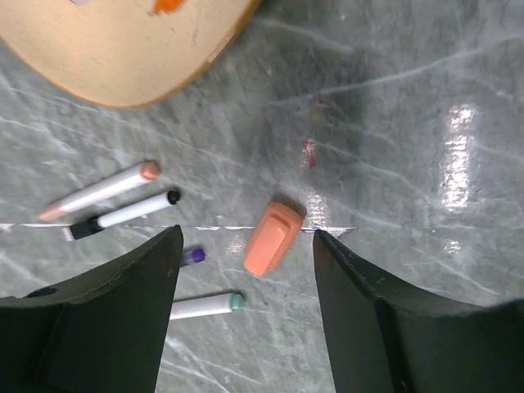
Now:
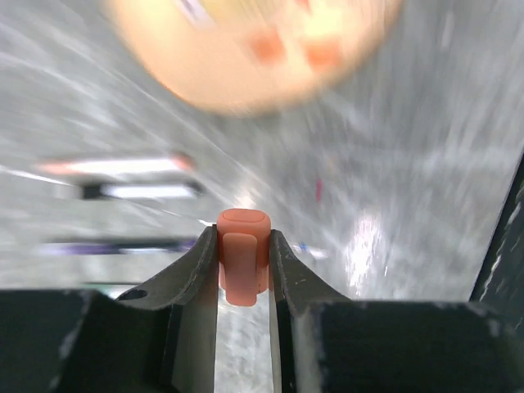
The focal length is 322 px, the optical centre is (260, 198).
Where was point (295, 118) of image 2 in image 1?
[245, 69]
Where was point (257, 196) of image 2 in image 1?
[241, 183]
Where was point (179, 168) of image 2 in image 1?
[148, 177]
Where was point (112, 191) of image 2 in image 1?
[101, 222]
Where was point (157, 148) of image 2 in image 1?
[121, 163]
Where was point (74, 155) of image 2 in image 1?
[59, 195]
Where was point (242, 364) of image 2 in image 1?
[295, 362]
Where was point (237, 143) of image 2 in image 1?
[193, 128]
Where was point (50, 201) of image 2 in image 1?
[63, 244]
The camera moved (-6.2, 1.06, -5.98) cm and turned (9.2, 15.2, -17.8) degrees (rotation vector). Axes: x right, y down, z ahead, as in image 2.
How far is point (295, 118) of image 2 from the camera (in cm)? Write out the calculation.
In image 1: (245, 69)
Lens distortion: small
With the camera's turn undone = (245, 69) rotated by (-9.2, -15.2, 17.8) degrees = (193, 111)
Disparity in x = 193 - 295 = -102 px
Pixels from centre = 193 - 260 = -67 px
Depth = (focal length * move right - pixels from centre * move ahead) / disparity = (322 * (-6.2) - (-67) * (-5.98)) / (-102) = (-1996.4 - 400.66) / (-102) = -2397.06 / (-102) = 23.5 cm
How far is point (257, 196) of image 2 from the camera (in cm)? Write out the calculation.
In image 1: (241, 183)
Lens distortion: small
With the camera's turn undone = (241, 183) rotated by (-9.2, -15.2, 17.8) degrees = (150, 216)
Disparity in x = 150 - 257 = -107 px
Pixels from centre = 150 - 260 = -110 px
Depth = (focal length * move right - pixels from centre * move ahead) / disparity = (322 * (-6.2) - (-110) * (-5.98)) / (-107) = (-1996.4 - 657.8) / (-107) = -2654.2 / (-107) = 24.8 cm
